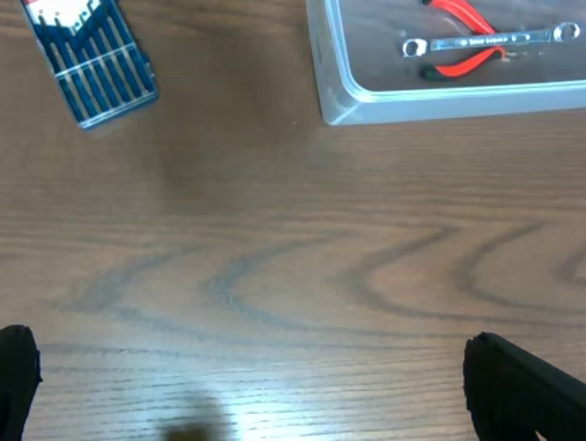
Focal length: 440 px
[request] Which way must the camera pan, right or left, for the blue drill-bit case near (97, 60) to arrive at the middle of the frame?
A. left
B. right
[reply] A
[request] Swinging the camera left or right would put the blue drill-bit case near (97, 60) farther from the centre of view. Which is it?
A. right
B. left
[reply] A
